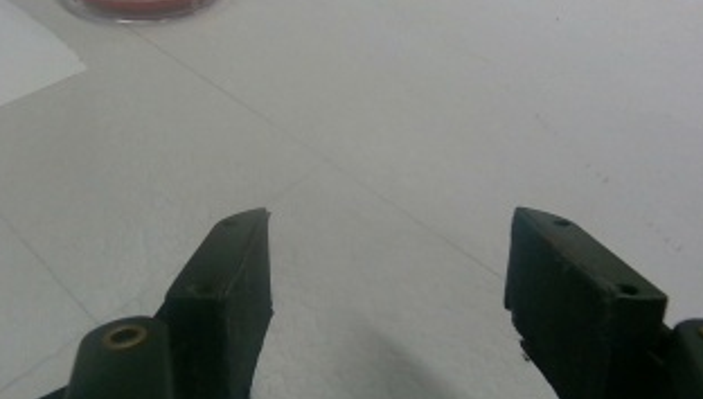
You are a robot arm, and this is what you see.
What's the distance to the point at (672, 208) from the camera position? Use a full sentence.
The camera sees the point at (672, 208) at a depth of 181mm.

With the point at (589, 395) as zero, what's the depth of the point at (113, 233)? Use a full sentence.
Along the optical axis, the point at (113, 233) is offset behind the point at (589, 395) by 75mm.

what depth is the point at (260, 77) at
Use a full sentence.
The point at (260, 77) appears at a camera distance of 210mm.

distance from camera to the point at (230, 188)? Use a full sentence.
The distance from the camera to the point at (230, 188) is 166mm.

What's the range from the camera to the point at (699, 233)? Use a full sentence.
The point at (699, 233) has a depth from the camera of 174mm.

